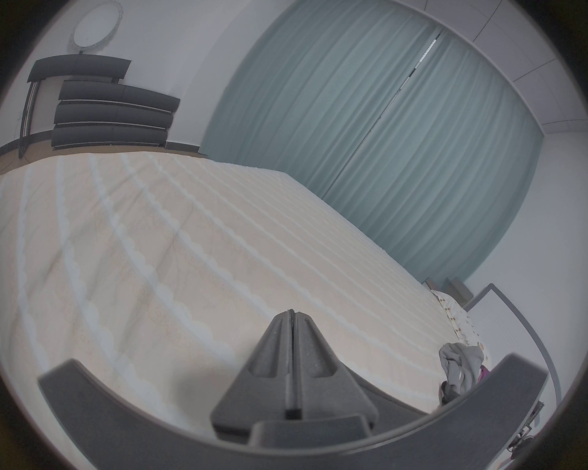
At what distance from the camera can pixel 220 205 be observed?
321 millimetres

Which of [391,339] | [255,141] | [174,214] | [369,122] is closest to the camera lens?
[174,214]

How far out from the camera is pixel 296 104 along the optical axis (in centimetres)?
119.4

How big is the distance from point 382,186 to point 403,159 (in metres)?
0.288

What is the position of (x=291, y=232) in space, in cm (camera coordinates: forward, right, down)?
(41.0, -0.5, -0.6)

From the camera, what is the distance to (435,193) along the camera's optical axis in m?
1.026

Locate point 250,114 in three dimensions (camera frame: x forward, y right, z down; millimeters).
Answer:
(1365, -447, -1239)

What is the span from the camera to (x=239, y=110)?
1391 millimetres

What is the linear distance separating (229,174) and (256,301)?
454 millimetres

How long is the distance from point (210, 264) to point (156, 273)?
0.231 feet

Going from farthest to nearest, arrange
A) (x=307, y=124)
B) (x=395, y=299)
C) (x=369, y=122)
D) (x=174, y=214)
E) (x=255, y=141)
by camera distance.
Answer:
1. (x=255, y=141)
2. (x=307, y=124)
3. (x=369, y=122)
4. (x=395, y=299)
5. (x=174, y=214)

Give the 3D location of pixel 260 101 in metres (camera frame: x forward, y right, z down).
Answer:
(1.290, -0.335, -1.344)

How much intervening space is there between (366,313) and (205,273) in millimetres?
323

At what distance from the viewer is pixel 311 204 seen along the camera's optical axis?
2.642 feet

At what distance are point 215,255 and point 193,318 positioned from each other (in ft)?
0.321

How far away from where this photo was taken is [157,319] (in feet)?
0.358

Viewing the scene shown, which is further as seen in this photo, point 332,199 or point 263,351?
point 332,199

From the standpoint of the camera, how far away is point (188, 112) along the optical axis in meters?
1.239

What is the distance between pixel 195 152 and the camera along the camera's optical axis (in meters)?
1.695

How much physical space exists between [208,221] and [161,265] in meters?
0.124

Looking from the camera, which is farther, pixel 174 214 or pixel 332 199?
pixel 332 199

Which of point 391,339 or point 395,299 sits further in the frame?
point 395,299
